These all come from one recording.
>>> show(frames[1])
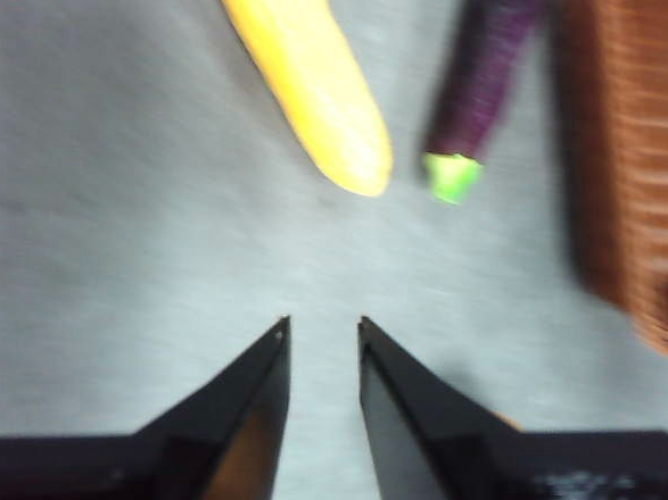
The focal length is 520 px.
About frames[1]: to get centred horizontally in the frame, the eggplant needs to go left.
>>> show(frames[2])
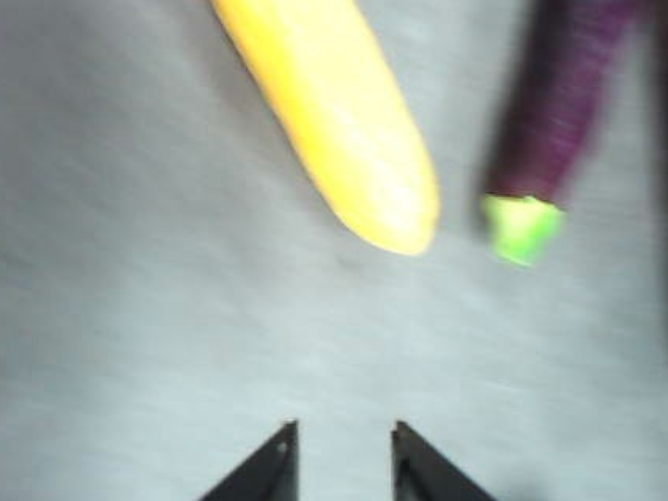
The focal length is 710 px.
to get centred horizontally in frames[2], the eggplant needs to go left.
